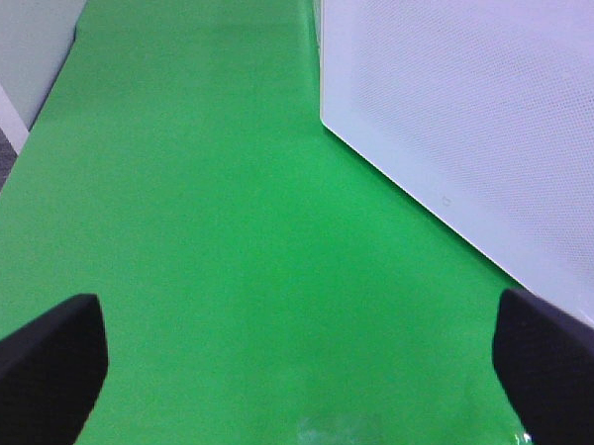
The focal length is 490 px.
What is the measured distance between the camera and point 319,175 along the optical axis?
51.4 cm

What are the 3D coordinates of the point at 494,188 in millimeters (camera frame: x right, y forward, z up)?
(155, 384, 27)

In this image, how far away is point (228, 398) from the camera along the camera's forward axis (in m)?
0.36

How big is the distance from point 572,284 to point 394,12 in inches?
9.84

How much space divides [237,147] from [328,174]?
11.2 centimetres

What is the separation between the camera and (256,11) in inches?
30.28

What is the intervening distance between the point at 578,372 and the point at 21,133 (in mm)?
660

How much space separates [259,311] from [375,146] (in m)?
0.21

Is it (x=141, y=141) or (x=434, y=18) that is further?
(x=141, y=141)

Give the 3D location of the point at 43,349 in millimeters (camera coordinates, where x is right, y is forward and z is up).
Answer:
(-48, 95, -24)

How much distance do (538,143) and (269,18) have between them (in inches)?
21.22

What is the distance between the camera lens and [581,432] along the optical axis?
0.09 metres

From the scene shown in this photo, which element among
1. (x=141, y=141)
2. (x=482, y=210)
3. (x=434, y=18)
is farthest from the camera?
(x=141, y=141)

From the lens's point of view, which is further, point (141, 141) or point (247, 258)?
point (141, 141)

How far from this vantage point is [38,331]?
0.319 feet

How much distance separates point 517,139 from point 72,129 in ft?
1.60

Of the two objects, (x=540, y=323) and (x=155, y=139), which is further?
(x=155, y=139)

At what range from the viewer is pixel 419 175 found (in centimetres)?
45.7

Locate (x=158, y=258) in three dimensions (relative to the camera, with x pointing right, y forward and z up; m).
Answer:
(-0.126, 0.450, -0.033)

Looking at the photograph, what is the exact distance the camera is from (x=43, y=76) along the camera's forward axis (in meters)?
0.65

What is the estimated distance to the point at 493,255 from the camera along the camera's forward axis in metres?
0.42

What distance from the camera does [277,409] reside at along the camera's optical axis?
0.36 meters

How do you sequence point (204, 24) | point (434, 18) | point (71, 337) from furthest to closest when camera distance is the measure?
1. point (204, 24)
2. point (434, 18)
3. point (71, 337)
